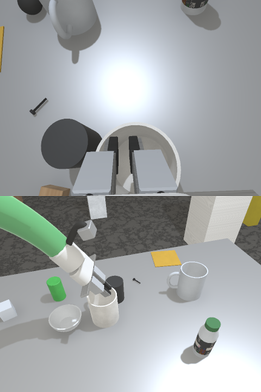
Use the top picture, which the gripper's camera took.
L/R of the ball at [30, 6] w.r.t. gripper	left
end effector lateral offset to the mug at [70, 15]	left 8.1 centimetres
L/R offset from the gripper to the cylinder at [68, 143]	left 5.9 centimetres
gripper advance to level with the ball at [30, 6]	20.3 centimetres
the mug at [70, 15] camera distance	29.4 centimetres
